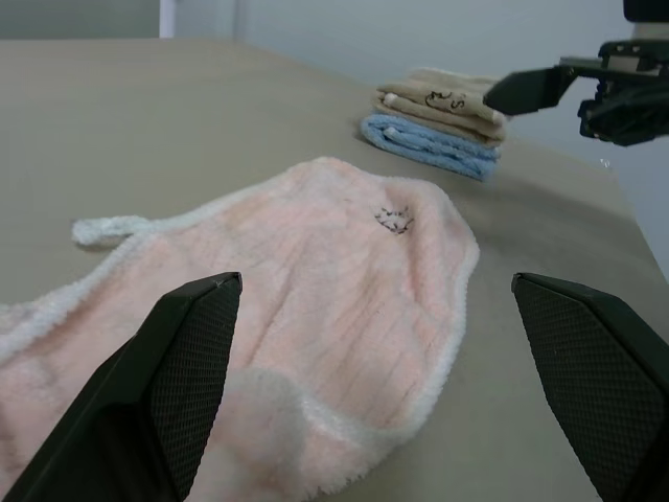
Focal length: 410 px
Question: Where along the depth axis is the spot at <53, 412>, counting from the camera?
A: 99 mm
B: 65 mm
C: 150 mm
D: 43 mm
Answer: C

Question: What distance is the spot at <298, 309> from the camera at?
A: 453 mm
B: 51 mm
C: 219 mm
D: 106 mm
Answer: C

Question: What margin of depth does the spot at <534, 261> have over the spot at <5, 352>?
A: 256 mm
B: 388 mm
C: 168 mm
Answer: C

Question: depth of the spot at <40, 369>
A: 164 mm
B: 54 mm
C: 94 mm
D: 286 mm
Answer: A

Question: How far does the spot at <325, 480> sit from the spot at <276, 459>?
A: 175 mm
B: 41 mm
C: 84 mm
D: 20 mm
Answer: D

